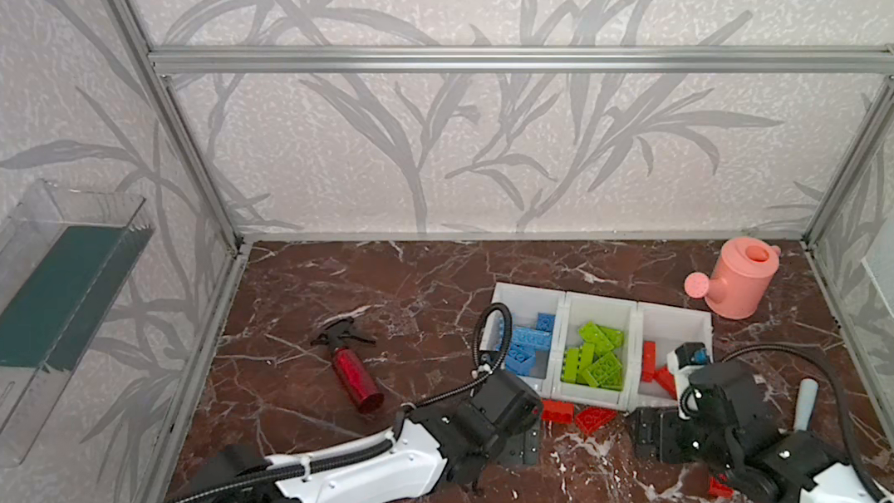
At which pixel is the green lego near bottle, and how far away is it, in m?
(572, 357), 1.013 m
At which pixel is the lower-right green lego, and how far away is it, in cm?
(587, 375), 96.8 cm
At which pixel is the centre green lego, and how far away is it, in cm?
(607, 372), 98.2 cm
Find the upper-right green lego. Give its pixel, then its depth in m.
(591, 332), 1.058 m
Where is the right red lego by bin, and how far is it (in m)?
(589, 421), 0.953 m
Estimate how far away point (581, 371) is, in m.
0.988
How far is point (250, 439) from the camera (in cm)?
95.4
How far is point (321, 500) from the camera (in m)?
0.484
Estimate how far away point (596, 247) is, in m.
1.220
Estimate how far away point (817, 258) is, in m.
1.263
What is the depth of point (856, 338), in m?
1.133
